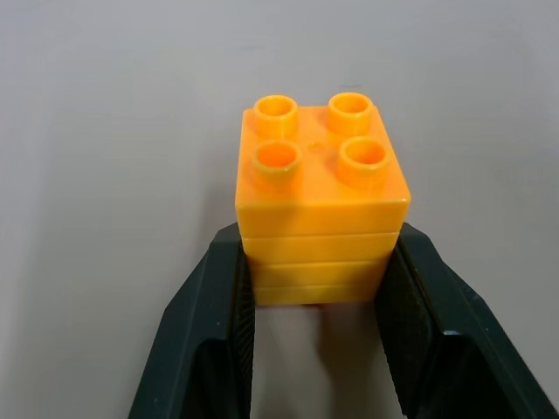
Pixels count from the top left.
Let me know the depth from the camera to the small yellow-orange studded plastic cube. That's 6.5 centimetres.
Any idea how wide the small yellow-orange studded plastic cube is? Roughly 3.3 centimetres.
